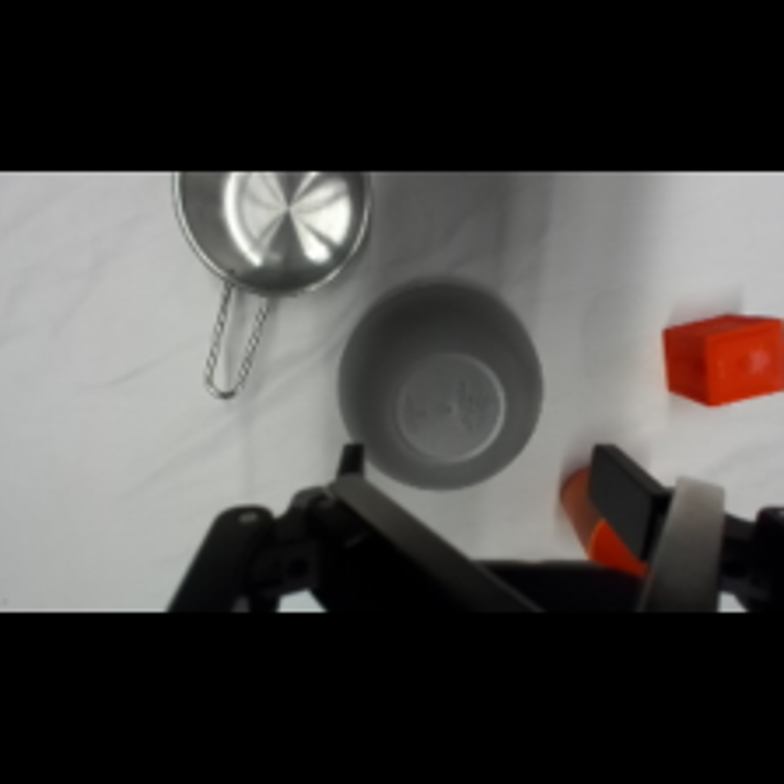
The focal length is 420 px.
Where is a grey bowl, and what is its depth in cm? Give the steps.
Pixel: (442, 386)
Opposite edges: (441, 285), (441, 488)
Size in the image = 488 - 285 = 203 px
Real size ≈ 16.6 cm
Depth = focal length × real size / size in the image = 420 × 16.6 / 203 = 34.3 cm
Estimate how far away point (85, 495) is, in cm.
39.1
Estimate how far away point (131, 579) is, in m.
0.410
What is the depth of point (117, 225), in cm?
34.2
